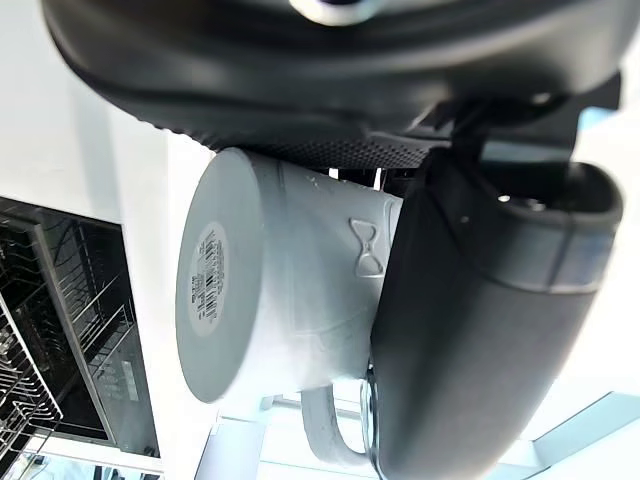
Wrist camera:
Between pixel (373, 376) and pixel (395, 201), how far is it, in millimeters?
49 mm or so.

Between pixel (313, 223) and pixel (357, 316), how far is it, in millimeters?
25 mm or so.

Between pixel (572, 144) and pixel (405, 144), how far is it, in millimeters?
29 mm or so.

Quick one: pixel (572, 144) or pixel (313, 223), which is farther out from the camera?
It's pixel (313, 223).

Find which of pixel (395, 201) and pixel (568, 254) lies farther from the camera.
Pixel (395, 201).

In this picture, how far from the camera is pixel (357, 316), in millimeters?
The depth is 73 mm.

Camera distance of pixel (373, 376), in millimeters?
The depth is 75 mm.

